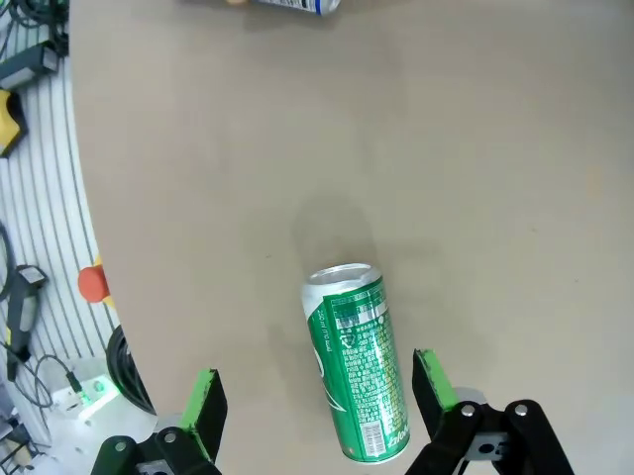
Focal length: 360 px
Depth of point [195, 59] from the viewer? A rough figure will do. approx. 9 inches
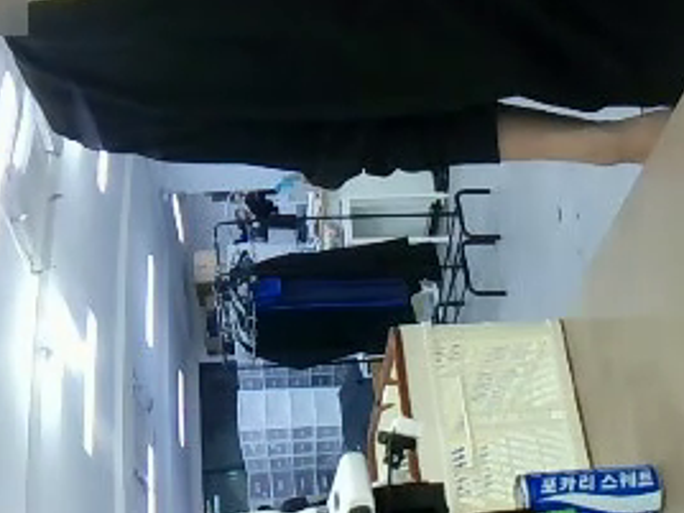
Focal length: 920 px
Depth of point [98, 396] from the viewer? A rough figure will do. approx. 197 inches
